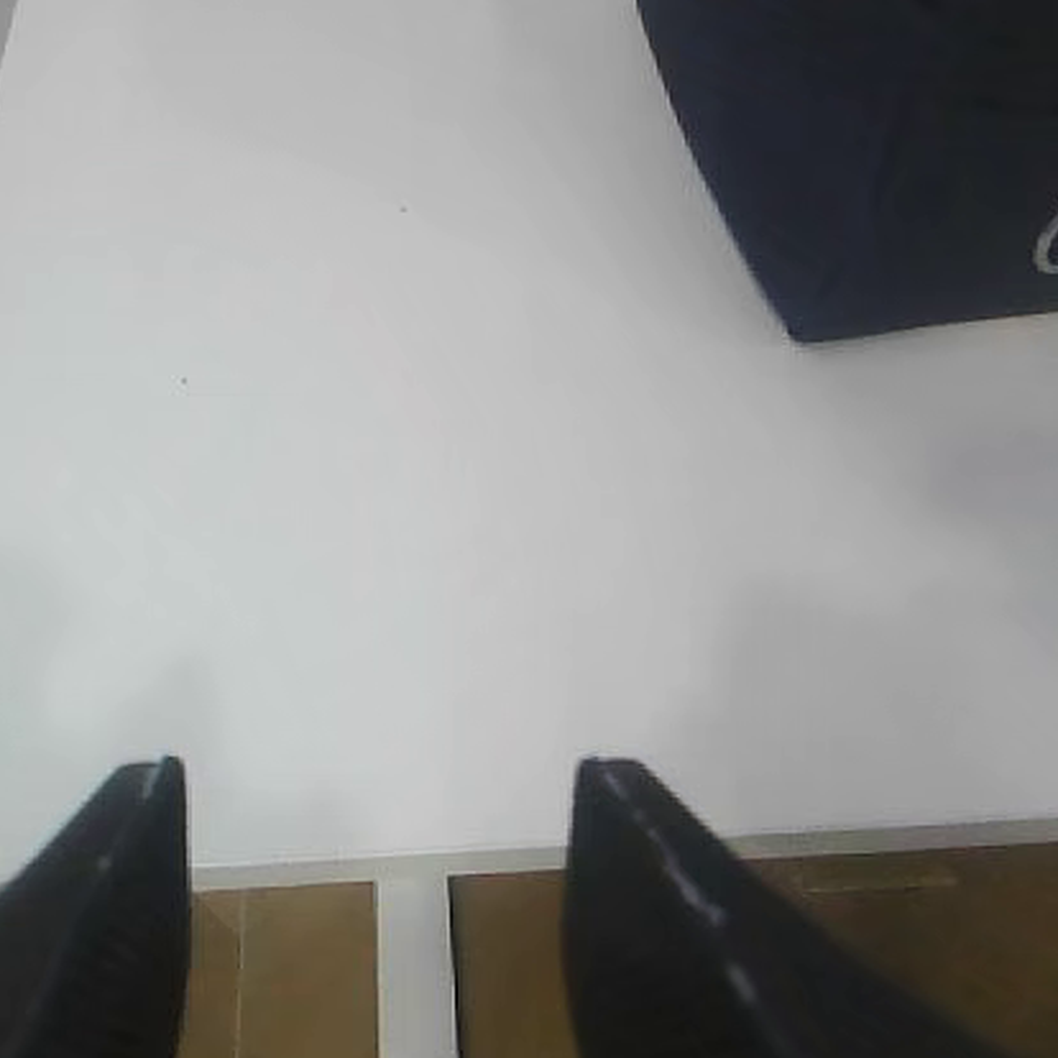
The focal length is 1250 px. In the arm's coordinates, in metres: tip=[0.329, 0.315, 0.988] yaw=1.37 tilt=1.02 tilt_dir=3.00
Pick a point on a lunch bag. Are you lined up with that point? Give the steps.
Lunch bag: pixel (928, 129)
Spot straight below the gripper: below the image
Offset right in the image ~ 0.134 m
Offset up in the image ~ 0.225 m
Image right, in the arm's axes = (cos(yaw), sin(yaw)) = (cos(1.37), sin(1.37)) = (0.199, 0.980)
Image up, in the arm's axes = (-sin(yaw), cos(yaw)) = (-0.980, 0.199)
Move = offset right * image right + offset up * image up = 0.134 * (0.199, 0.980) + 0.225 * (-0.980, 0.199) = (-0.194, 0.176) m
New position = tip + move = (0.329, 0.315) + (-0.194, 0.176) = (0.135, 0.491) m
Distance to move = sqrt((-0.194)**2 + 0.176**2) = 0.262 m
Lined up (within 0.02 m)? 0.262 >= 0.02, so no
